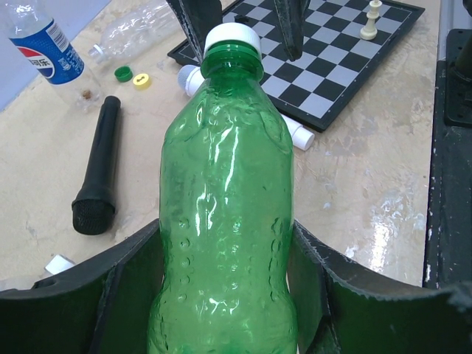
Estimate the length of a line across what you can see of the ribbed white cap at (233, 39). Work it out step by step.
Actual size ≈ 2.7 cm
Endpoints: (206, 39), (259, 39)
Size in pixels = 259 − 206 = 53 px
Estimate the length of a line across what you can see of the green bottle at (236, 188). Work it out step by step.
Actual size ≈ 5.5 cm
Endpoints: (160, 188), (292, 188)
Size in pixels = 292 − 160 = 132 px
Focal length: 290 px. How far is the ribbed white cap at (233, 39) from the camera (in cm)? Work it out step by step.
Distance = focal length × actual size ÷ size in pixels = 290 × 2.7 ÷ 53 = 14.8 cm
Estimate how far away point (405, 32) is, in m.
0.457
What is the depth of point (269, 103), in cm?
13.4
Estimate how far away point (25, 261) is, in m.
0.359
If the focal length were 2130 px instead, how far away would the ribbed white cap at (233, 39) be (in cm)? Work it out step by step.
Distance = focal length × actual size ÷ size in pixels = 2130 × 2.7 ÷ 53 = 108.5 cm
